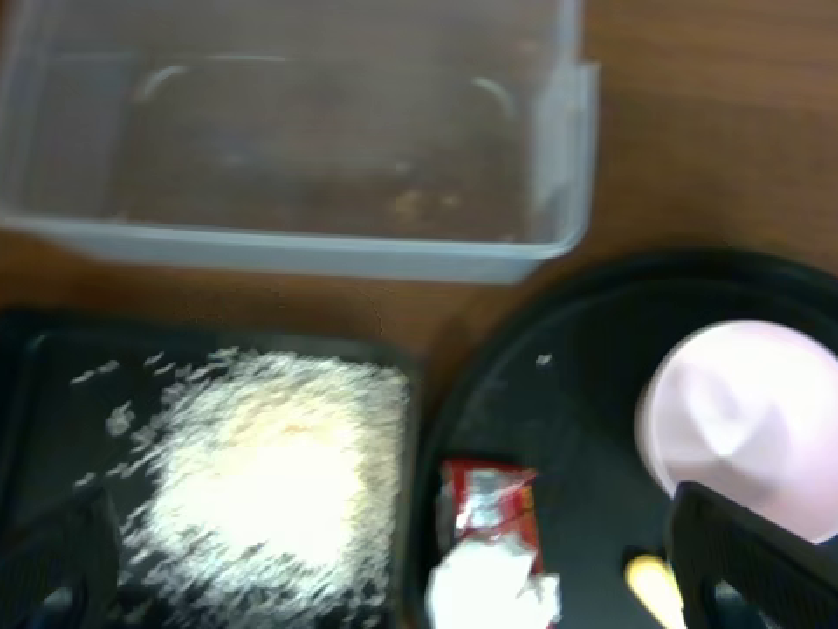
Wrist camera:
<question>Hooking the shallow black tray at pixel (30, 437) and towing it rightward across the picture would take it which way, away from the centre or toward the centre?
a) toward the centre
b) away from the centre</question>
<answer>a</answer>
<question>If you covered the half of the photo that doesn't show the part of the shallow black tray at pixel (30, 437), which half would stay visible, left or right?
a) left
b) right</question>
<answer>a</answer>
